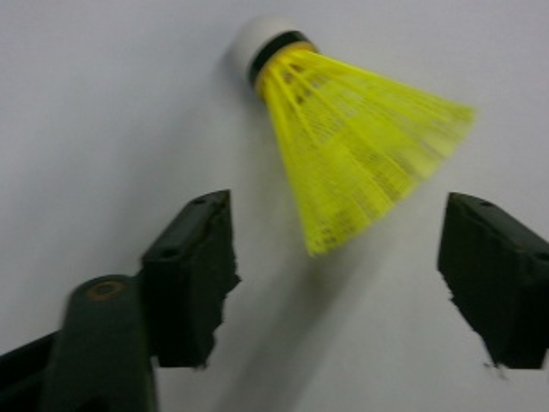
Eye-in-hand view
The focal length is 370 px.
(1) the depth at the spot at (36, 217)? Tell me briefly.
Solution: Looks like 0.143m.
(2) Camera distance of the spot at (131, 241)? Tell me briefly.
Solution: About 0.142m from the camera.
(3) Estimate how far from the lens the spot at (158, 172) is. Tell me briefly.
Solution: Approximately 0.144m.
(4) Does the spot at (489, 172) lie farther from the camera than the spot at (170, 320)? True or false?
Solution: True
(5) The spot at (512, 359) or the spot at (253, 378): which one is nearer the camera? Tell me briefly.
Solution: The spot at (512, 359) sits closer.
